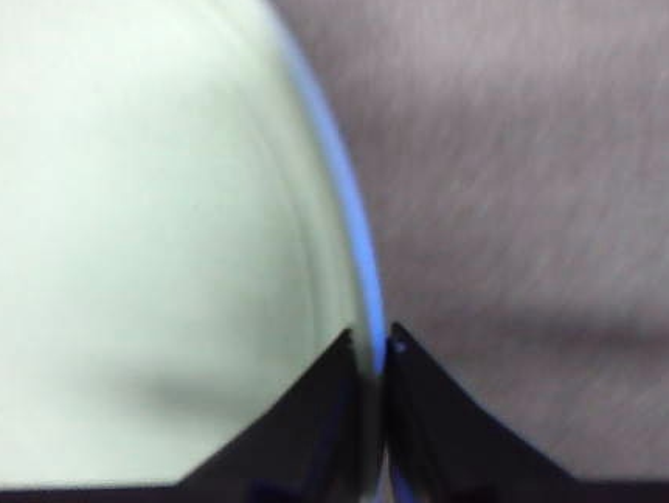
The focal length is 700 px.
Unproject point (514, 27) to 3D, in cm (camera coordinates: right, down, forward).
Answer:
(6.5, -8.1, 24.8)

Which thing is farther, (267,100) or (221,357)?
(221,357)

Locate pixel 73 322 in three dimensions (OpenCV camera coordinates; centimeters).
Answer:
(-6.6, 1.8, 18.4)

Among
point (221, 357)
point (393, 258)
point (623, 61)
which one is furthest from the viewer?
point (393, 258)

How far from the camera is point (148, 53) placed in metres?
0.152

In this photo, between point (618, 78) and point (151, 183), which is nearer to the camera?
point (151, 183)

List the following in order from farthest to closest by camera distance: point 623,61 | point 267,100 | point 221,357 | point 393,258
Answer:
point 393,258
point 623,61
point 221,357
point 267,100

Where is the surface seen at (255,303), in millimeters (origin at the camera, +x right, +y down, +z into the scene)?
(-17, 11, 157)

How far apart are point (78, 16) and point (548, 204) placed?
0.160 m

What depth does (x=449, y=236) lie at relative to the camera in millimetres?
265

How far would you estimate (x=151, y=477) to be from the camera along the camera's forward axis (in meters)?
0.179

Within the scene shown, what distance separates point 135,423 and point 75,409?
1.9 centimetres

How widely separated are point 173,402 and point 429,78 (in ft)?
0.520

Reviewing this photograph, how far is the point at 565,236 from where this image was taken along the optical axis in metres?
0.239

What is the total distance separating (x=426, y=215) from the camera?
0.271 meters

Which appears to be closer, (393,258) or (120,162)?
(120,162)

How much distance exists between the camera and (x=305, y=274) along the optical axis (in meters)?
0.151

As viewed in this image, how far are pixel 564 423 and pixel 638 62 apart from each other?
0.123 meters

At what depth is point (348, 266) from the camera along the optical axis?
0.148m

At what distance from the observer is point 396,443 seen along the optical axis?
0.354 ft

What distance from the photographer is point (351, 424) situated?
0.106 m

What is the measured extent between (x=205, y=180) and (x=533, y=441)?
0.156m

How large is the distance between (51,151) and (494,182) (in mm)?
150
